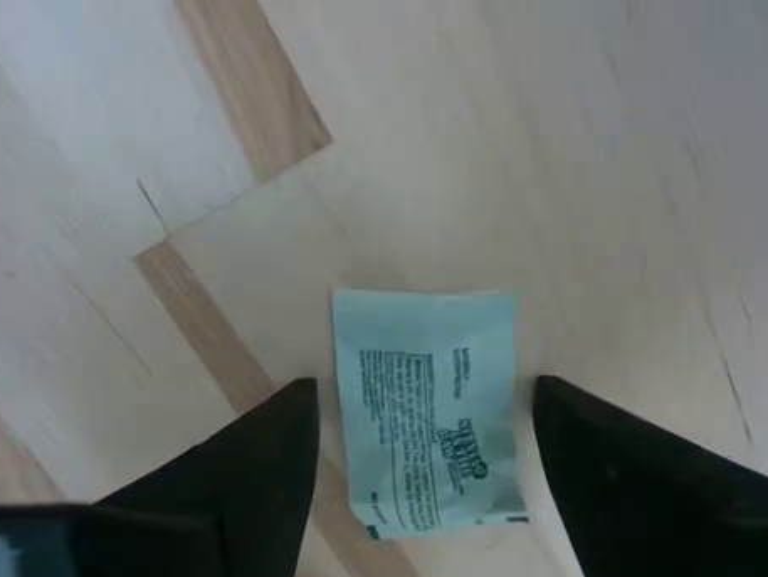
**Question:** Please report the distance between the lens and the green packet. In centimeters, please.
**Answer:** 9.4

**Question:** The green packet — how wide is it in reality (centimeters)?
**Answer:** 3.0

